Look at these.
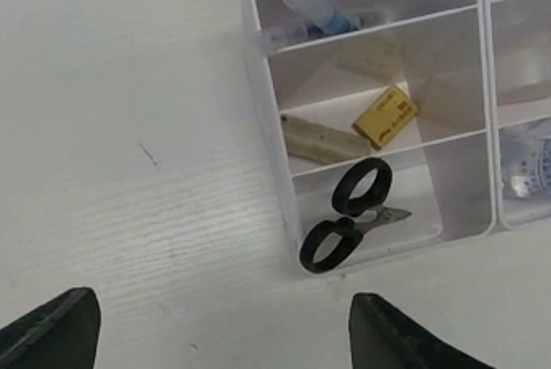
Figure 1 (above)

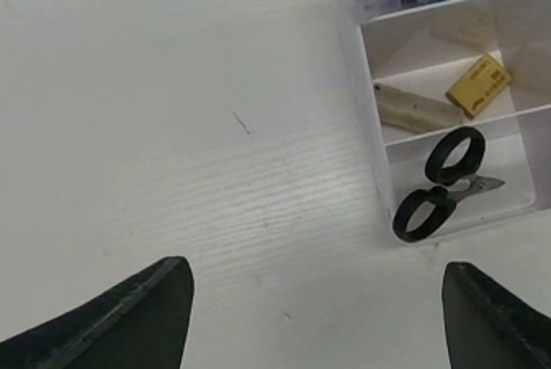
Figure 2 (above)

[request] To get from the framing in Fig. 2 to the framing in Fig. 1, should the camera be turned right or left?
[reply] right
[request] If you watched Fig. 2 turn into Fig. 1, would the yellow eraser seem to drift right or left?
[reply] left
